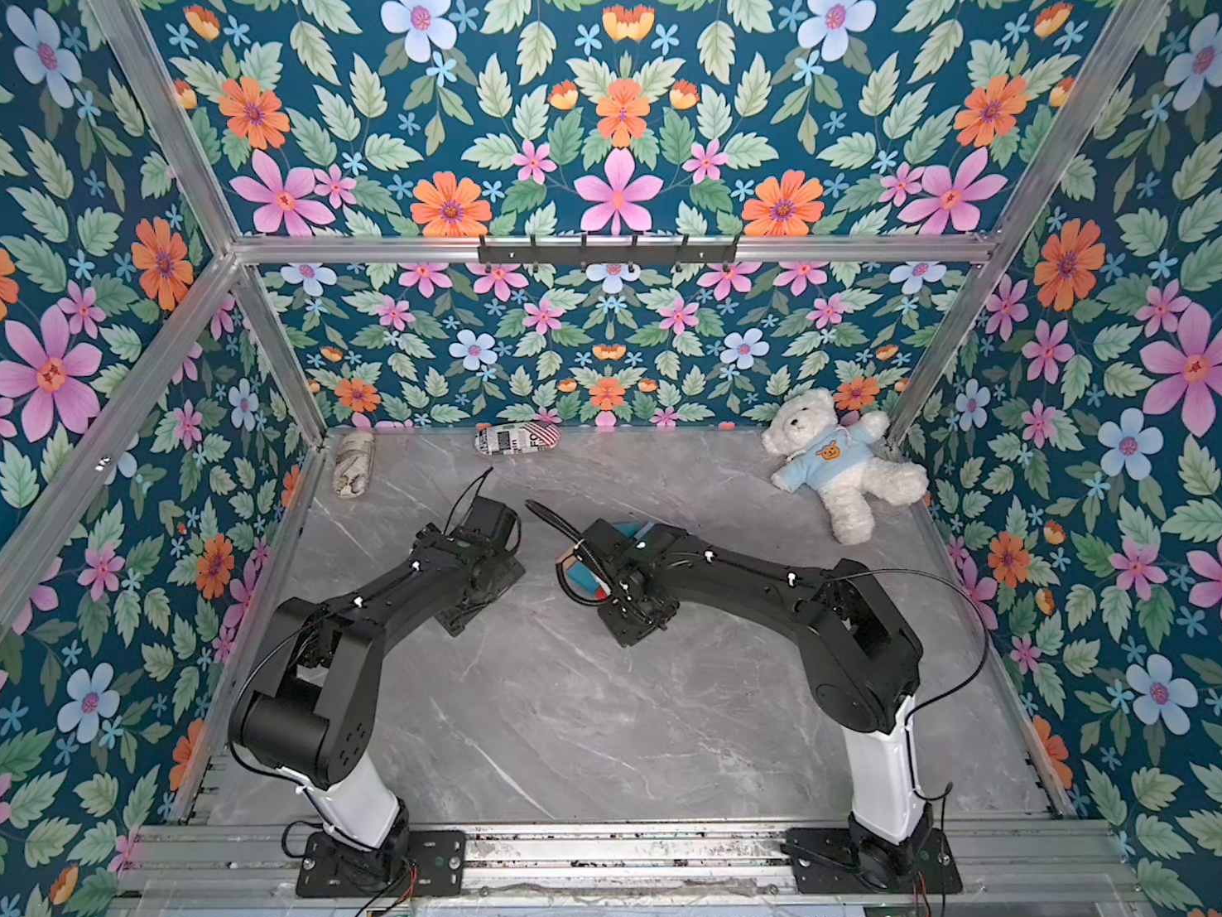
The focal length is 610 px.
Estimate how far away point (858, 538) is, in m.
1.01
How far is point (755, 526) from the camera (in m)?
1.09
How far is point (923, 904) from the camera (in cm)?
71.9
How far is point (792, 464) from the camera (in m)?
1.12
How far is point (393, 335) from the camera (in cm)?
109.3
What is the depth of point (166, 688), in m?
0.85
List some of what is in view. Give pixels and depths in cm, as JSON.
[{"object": "white teddy bear blue shirt", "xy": [828, 452], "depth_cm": 107.7}, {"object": "map print shoe", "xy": [356, 448], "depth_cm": 115.3}, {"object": "metal hook rail", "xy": [634, 253], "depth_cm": 93.3}]
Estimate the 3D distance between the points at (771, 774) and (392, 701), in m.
0.54
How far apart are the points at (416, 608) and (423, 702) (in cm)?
37.3
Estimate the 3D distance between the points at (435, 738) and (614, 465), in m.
0.58
